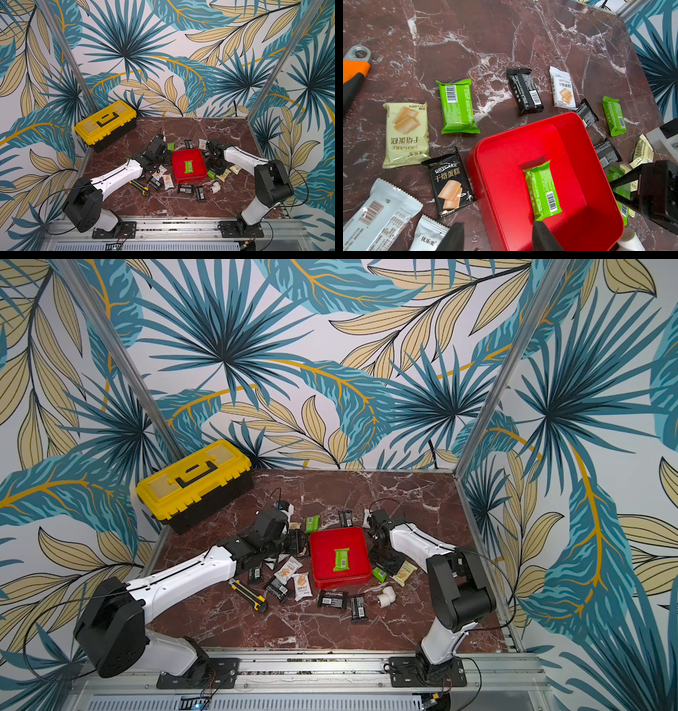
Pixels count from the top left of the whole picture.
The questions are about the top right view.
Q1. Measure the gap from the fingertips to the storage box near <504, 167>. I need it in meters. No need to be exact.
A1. 0.16 m.

